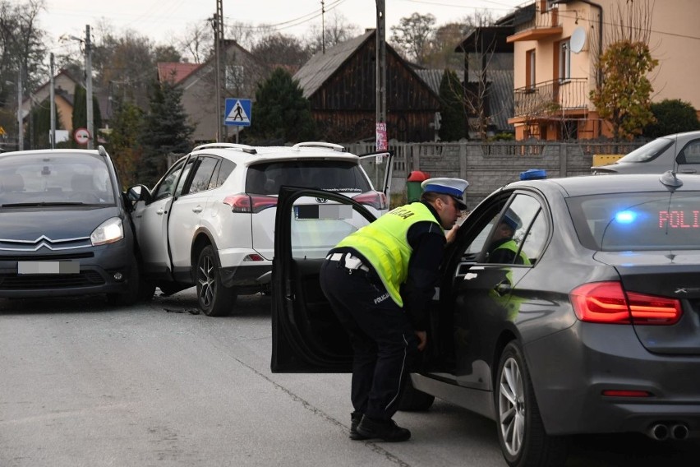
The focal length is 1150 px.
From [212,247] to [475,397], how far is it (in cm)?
593

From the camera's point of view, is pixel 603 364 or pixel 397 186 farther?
pixel 397 186

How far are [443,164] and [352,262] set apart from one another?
2560 cm

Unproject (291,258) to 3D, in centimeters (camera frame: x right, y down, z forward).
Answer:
(-33, 14, 644)

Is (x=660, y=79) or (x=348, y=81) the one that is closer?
(x=660, y=79)

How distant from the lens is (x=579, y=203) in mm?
5340

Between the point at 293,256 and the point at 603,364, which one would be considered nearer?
the point at 603,364

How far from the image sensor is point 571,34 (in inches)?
1623

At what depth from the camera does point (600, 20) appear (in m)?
39.8

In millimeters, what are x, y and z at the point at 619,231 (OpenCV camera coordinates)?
(1194, -9, 5098)

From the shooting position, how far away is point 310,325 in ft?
21.1

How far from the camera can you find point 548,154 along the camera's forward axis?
31734 millimetres

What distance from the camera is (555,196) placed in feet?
17.8

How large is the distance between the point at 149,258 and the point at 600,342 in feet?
29.8

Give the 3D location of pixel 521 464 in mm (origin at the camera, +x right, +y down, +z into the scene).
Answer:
(760, 1027, 5098)

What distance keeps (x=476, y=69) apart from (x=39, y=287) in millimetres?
55844

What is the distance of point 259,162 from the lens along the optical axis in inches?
437

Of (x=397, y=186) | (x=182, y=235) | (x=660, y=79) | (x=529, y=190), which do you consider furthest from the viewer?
(x=660, y=79)

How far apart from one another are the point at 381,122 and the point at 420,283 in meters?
22.1

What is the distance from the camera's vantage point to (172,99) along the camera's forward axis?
5362 cm

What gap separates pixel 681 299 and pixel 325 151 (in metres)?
7.16

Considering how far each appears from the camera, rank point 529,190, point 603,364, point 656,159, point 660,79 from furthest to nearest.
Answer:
point 660,79, point 656,159, point 529,190, point 603,364

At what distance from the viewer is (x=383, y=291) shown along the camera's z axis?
5941mm
